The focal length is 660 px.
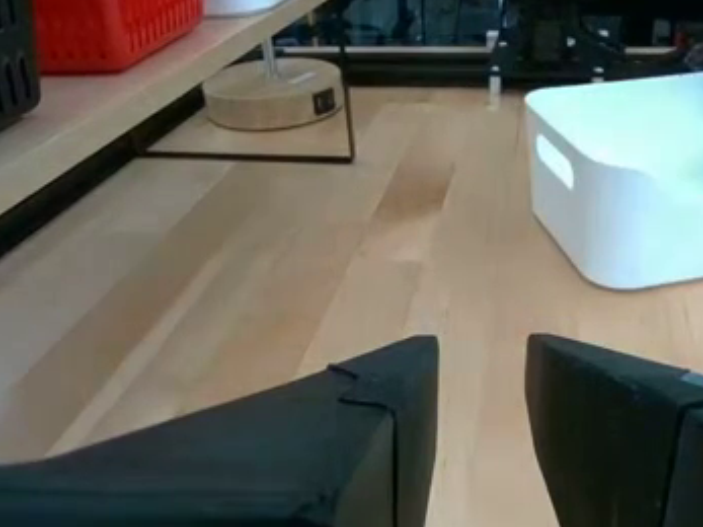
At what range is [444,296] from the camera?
42.8 centimetres

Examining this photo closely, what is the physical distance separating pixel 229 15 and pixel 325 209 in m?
0.190

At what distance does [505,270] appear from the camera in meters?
0.447

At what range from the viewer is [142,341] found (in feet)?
1.354

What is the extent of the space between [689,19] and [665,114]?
0.617 metres

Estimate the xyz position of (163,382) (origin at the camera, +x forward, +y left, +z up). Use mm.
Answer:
(377, 103, -66)

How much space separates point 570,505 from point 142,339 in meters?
0.363

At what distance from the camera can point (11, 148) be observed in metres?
0.230

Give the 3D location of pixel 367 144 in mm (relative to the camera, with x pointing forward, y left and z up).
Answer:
(678, -18, 122)

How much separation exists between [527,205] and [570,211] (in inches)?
3.97

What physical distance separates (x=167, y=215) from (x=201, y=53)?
0.253 meters

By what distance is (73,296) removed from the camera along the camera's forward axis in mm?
462

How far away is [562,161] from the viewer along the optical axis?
0.441 m

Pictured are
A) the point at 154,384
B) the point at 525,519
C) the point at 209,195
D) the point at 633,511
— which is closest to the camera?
the point at 633,511

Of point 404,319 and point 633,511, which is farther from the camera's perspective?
point 404,319

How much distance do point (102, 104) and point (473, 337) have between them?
0.237 meters

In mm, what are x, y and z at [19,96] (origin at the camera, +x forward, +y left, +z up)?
(240, 114, 58)

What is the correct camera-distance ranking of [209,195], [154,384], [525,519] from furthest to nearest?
[209,195] → [154,384] → [525,519]

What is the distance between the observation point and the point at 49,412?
0.360m

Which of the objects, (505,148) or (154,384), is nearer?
(154,384)

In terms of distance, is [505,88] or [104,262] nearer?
[104,262]

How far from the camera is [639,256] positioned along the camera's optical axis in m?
0.395

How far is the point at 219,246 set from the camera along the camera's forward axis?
507mm
